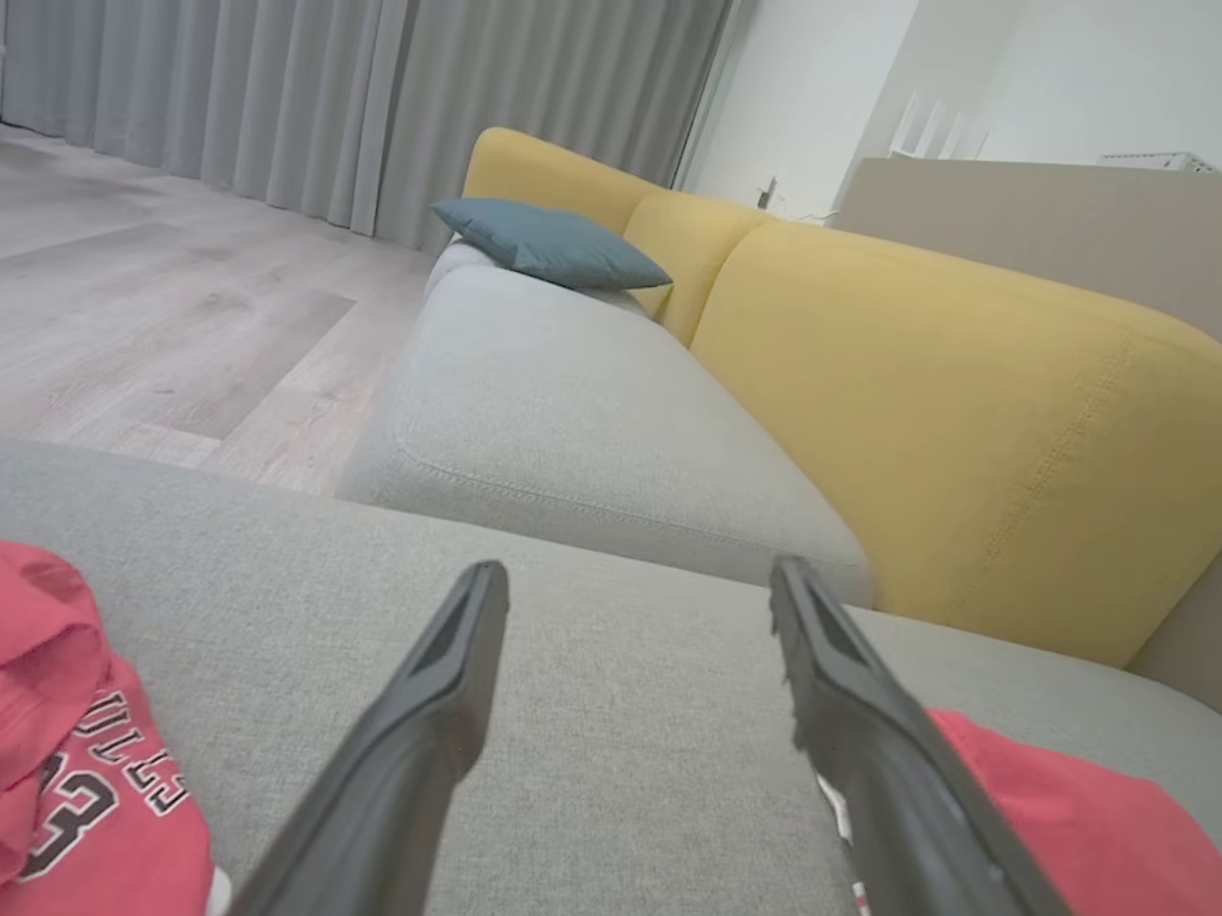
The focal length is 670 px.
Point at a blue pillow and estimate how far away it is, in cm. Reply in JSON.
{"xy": [546, 244], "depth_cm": 158.7}
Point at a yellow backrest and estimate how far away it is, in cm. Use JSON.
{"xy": [1025, 428], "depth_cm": 65.6}
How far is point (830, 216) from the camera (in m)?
1.79
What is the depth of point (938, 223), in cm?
136.6
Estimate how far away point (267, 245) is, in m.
2.46
